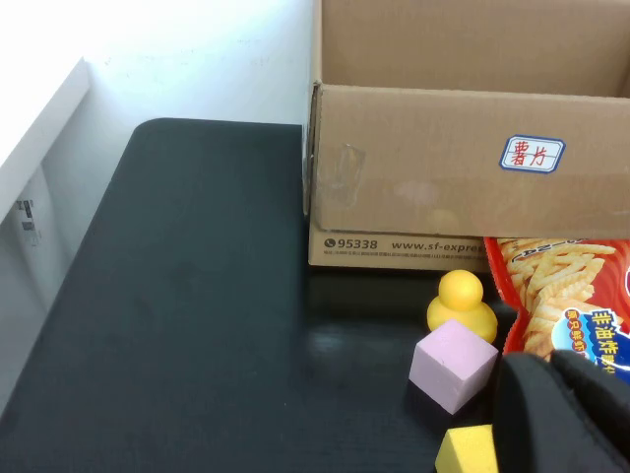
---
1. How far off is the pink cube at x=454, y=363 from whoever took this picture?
361mm.
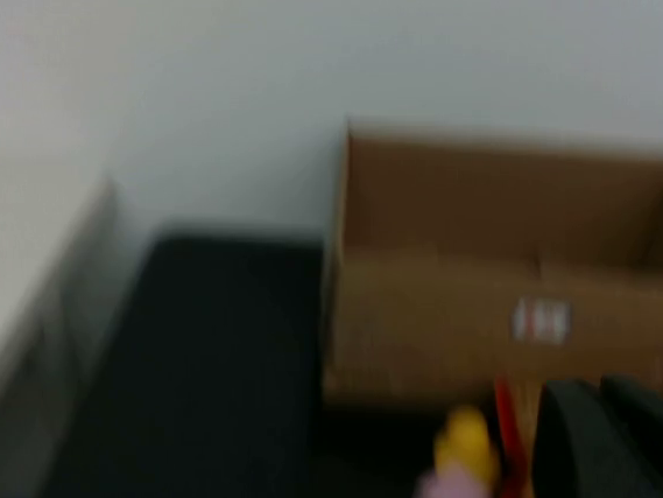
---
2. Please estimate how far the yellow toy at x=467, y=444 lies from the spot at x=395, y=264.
140mm.
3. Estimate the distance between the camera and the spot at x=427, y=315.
477mm.
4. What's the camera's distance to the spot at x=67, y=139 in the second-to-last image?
679mm.
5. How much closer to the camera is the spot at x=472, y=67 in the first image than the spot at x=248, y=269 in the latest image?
123mm.
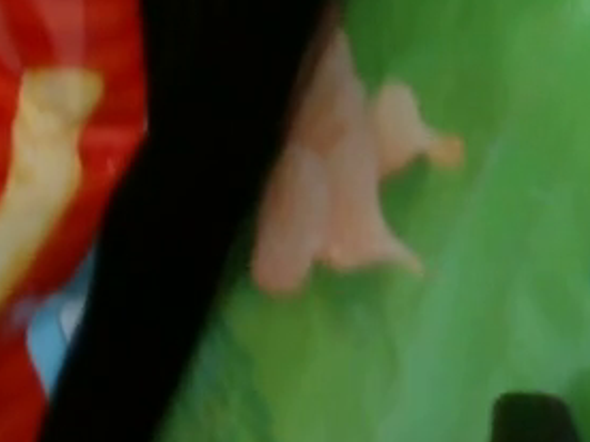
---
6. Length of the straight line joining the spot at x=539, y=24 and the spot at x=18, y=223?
74mm.
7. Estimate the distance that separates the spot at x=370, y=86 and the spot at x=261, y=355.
37mm.
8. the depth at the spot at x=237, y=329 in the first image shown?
415mm.
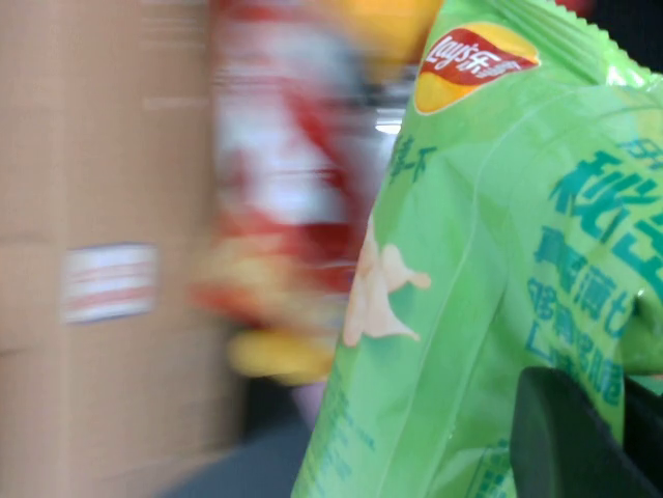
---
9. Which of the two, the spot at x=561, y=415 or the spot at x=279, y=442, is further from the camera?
The spot at x=279, y=442.
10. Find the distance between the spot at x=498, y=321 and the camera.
124mm.
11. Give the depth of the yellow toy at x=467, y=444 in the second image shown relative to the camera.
490mm.
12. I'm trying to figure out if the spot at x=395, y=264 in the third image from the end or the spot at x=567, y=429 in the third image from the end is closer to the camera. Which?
The spot at x=567, y=429 in the third image from the end.
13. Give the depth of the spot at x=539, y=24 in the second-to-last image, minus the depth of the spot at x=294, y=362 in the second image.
-447mm.
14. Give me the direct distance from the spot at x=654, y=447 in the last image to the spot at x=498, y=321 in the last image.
41mm.
